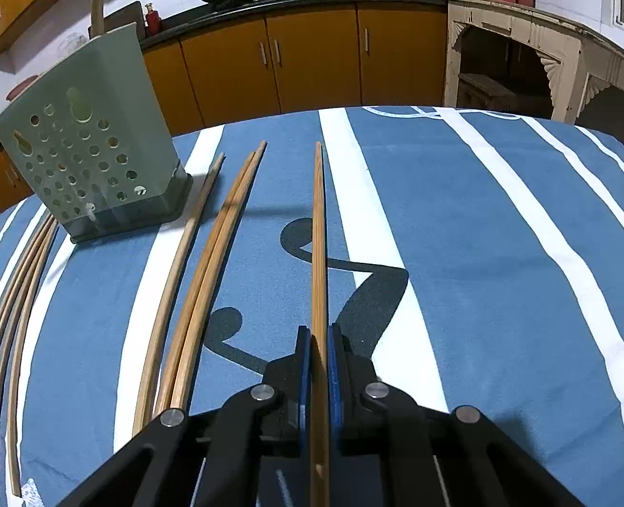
Which is closer to where the photo was taken from, the striped blue cloth at pixel (487, 247) or the spot at (265, 483)? Tell me briefly.
The spot at (265, 483), by the look of it.
Find the distance between the green holder at pixel (87, 142) and the striped blue cloth at pixel (487, 247). No need to be exact. Tell me briefly.
Around 261 mm, point to point.
Depth-wise, which is further back, the spot at (556, 254) or the spot at (332, 100)? Tell me briefly.
The spot at (332, 100), by depth.
Can you tell how far the green holder at pixel (87, 142) is from the camera? No need to be exact. Tell me briefly.
Depth: 140 mm.
depth of the spot at (262, 121)
No need to be exact. Tell me briefly.
About 289 mm from the camera.
From the camera's point of view, is the spot at (192, 79) or the spot at (260, 410) farther away? Answer in a sentence.
My answer is the spot at (192, 79).
Depth to the spot at (459, 283), please. No need to be exact. Tell me briefly.
Estimated at 141 mm.
